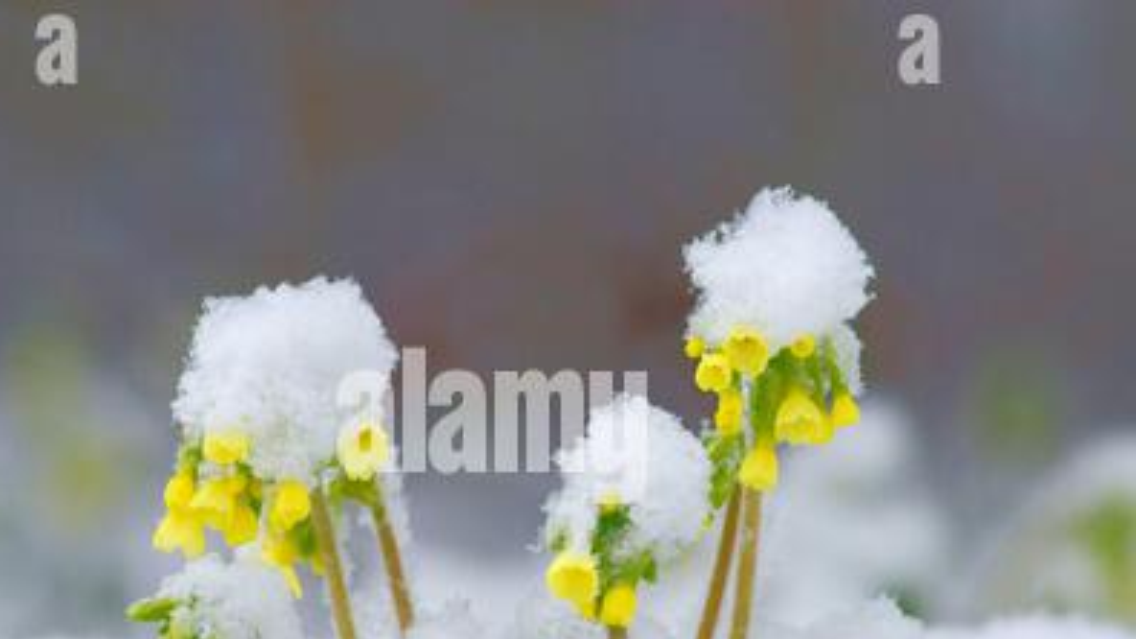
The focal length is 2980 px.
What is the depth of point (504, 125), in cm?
80.3
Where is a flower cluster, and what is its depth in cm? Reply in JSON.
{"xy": [268, 459], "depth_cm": 60.2}
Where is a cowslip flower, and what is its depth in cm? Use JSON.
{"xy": [775, 369], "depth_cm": 60.7}
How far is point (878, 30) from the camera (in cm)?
76.6
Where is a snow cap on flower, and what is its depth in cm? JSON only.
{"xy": [286, 372], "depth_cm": 61.5}
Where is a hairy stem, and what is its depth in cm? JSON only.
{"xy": [343, 614], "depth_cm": 63.0}
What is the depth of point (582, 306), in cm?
79.8
